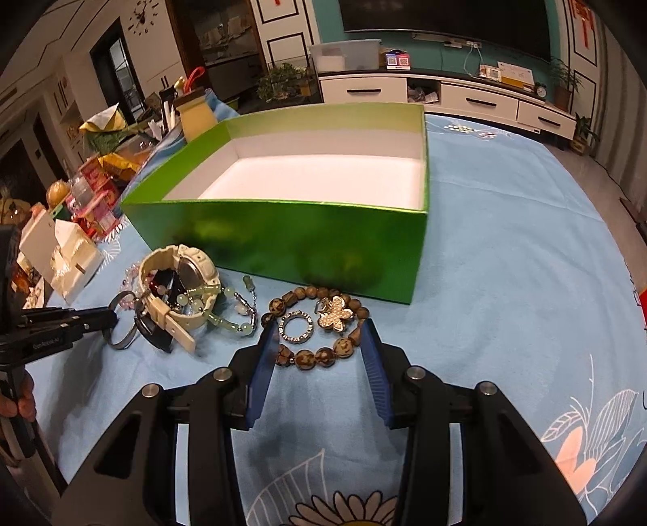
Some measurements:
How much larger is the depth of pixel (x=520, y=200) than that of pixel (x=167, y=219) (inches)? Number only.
1.1
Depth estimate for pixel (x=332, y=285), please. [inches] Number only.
6.4
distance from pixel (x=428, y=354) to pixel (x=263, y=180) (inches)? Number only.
10.2
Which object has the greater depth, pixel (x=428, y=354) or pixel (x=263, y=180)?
pixel (x=263, y=180)
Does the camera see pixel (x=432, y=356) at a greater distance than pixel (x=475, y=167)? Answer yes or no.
no
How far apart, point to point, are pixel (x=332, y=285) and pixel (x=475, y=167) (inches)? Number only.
9.6
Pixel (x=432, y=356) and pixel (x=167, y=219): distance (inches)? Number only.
8.5
